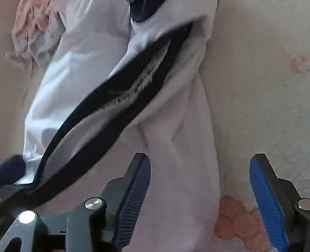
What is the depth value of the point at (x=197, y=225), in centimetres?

15.4cm.

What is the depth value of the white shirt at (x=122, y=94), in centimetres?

14.5cm.

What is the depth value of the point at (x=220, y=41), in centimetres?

19.7cm.

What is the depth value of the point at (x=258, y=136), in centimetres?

15.5cm.

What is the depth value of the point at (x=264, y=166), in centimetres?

9.6cm.

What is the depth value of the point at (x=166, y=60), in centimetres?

15.4cm.

